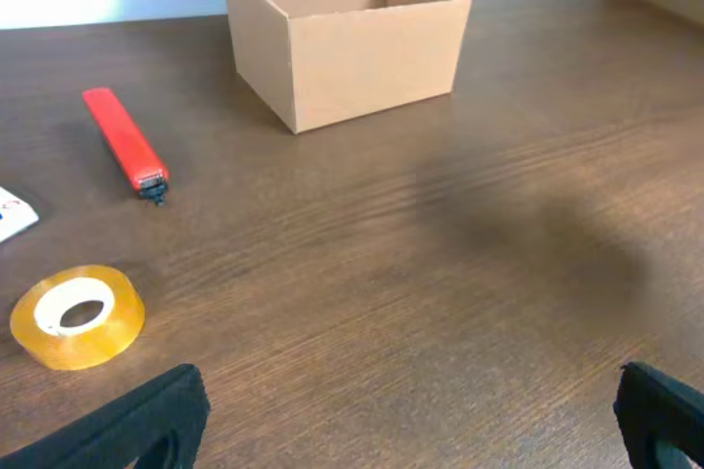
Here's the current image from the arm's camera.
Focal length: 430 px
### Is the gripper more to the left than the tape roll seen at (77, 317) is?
nope

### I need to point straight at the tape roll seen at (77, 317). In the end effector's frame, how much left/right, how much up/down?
It's 190 mm left and 72 mm down.

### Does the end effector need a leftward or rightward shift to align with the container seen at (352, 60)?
Pretty sure it's left.

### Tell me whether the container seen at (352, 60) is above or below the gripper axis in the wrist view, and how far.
Shift 48 mm up to line up.

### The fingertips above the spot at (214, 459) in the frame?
Yep.

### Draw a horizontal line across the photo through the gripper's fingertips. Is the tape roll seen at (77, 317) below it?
Nope.

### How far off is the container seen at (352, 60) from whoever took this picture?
Around 366 mm.

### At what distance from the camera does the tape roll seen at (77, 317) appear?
It's roughly 235 mm from the lens.

